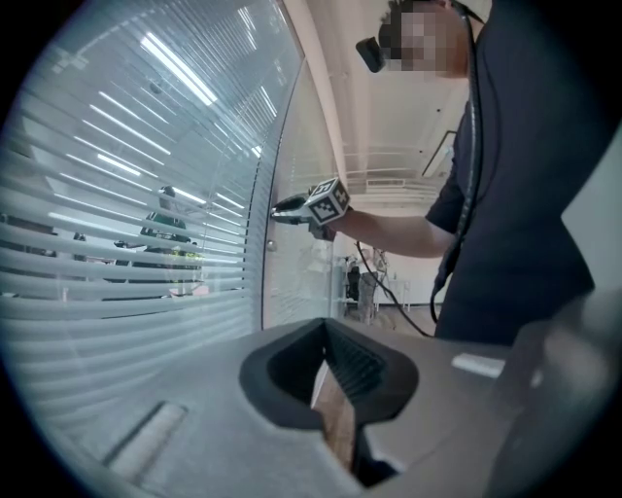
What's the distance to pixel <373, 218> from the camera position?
Around 13.2in.

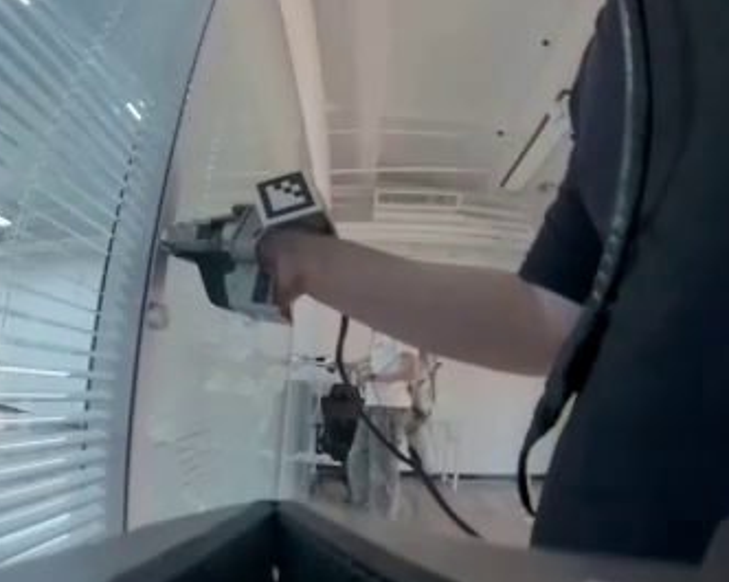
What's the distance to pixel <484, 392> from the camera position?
Around 140.7in.

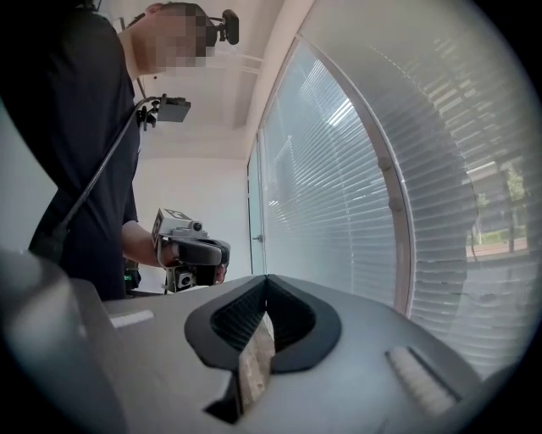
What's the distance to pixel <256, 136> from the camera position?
Around 57.8in.

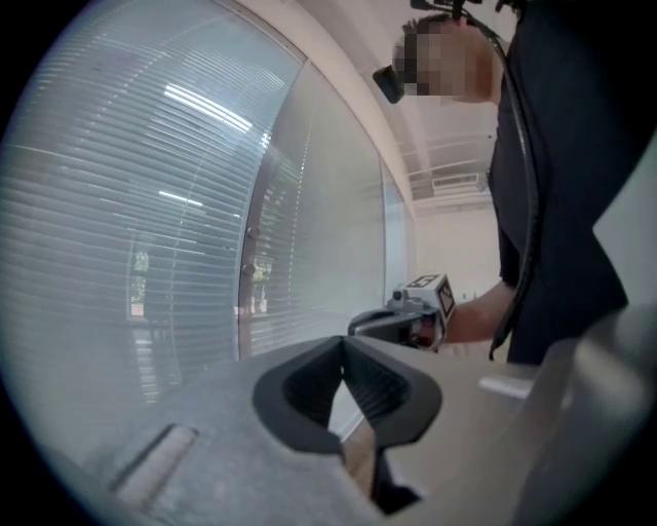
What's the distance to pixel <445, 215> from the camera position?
Around 113.7in.

